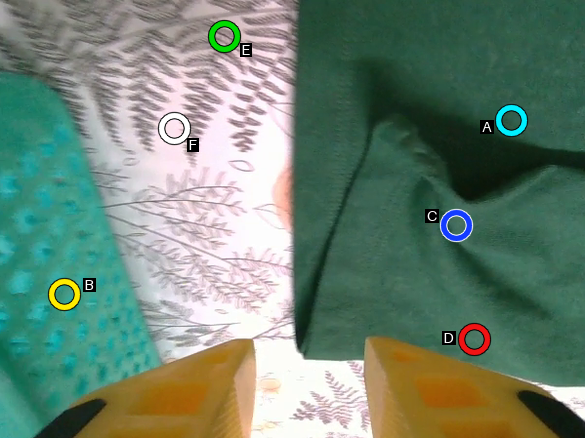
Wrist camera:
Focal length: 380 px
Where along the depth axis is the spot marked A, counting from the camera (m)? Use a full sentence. In camera coordinates, the spot marked A has a depth of 0.140m.
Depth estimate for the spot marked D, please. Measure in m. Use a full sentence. The estimated depth of the spot marked D from the camera is 0.197m.
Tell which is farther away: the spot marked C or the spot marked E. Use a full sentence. Given the spot marked C and the spot marked E, the farther one from the lens is the spot marked C.
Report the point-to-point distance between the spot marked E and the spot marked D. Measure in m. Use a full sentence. The distance of the spot marked E from the spot marked D is about 0.186m.
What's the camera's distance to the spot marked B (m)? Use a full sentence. From the lens, the spot marked B is about 0.138m away.
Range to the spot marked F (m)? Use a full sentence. Looking through the camera, the spot marked F is about 0.151m away.
